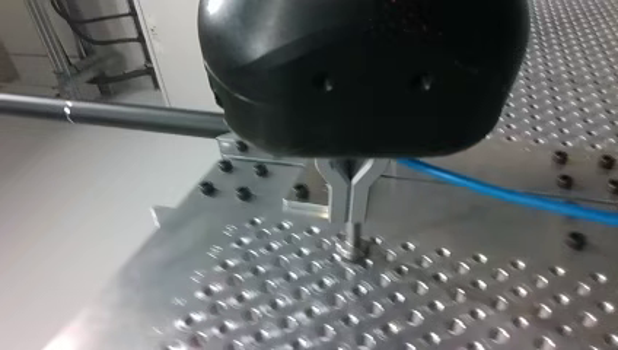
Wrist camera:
- So is pixel <245, 282> further from the camera than 400 millimetres, would you say?
- No
- So is pixel <228, 177> further from the camera than 800 millimetres, would you say?
- No
- So is pixel <92, 328> further from the camera than 100 millimetres, would you say?
- Yes
- So is pixel <531, 44> further from the camera than 290 millimetres, would you say?
- Yes
- So is pixel <73, 292> further from the camera than 2000 millimetres, would you say?
- No
- So is pixel <258, 238> further from the camera than 100 millimetres, would you say?
- Yes
